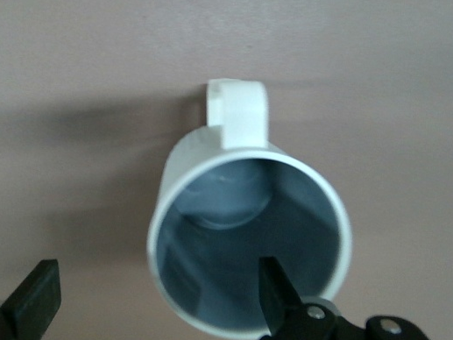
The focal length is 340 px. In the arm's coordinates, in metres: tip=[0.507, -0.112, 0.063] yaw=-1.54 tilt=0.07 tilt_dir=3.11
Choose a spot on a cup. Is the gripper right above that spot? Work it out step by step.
Cup: pixel (251, 235)
Going straight down, the gripper lands at: (160, 263)
Error right in the image ≈ 0.054 m
Error up in the image ≈ -0.009 m (measured parallel to the ground, though from here the point appears above the landing spot)
Image right, in the arm's axes = (cos(yaw), sin(yaw)) = (cos(-1.54), sin(-1.54)) = (0.031, -1.000)
Image up, in the arm's axes = (-sin(yaw), cos(yaw)) = (1.000, 0.031)
Move = error right * image right + error up * image up = 0.054 * (0.031, -1.000) + (-0.009) * (1.000, 0.031) = (-0.007, -0.054) m
New position = tip + move = (0.507, -0.112) + (-0.007, -0.054) = (0.500, -0.166) m
Distance to move = sqrt((-0.007)^2 + (-0.054)^2) = 0.054 m
Lined up (within 0.02 m)? 0.054 >= 0.02, so no
